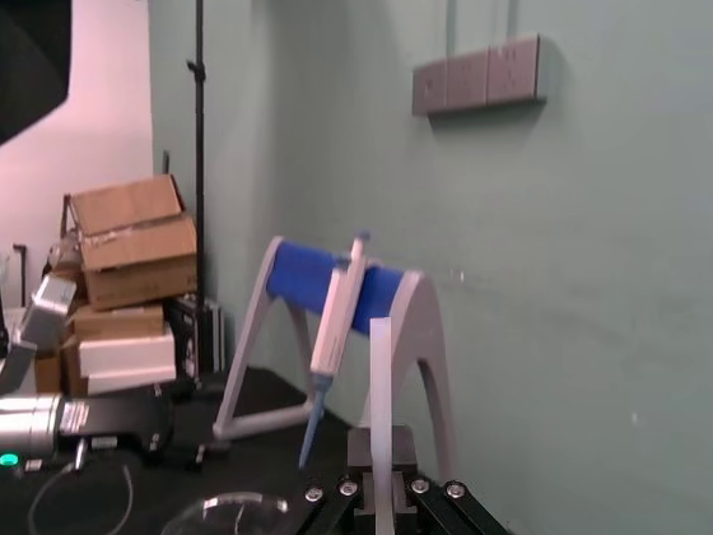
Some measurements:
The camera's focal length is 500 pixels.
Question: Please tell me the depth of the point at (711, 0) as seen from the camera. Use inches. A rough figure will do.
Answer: 23 inches or so.

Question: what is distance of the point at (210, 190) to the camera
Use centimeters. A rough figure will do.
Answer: About 190 centimeters from the camera.

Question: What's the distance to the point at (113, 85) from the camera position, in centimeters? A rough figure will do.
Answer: That's 242 centimeters.

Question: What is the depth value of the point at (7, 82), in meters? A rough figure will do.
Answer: 1.12 meters from the camera.

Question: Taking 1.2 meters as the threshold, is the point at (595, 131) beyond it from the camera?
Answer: No.

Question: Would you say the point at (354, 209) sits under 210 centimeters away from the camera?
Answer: Yes.

